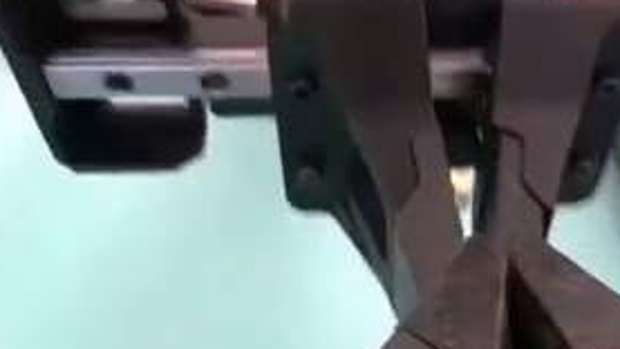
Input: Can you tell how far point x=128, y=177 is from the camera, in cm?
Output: Estimated at 42.8 centimeters.
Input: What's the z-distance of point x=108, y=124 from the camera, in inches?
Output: Somewhere near 7.1 inches.
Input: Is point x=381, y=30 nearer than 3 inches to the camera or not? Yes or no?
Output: no
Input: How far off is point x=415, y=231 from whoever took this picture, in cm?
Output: The depth is 13.0 centimeters.
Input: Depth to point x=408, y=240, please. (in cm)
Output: Point x=408, y=240 sits about 13.0 centimeters away.
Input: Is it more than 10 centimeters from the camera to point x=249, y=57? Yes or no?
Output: yes
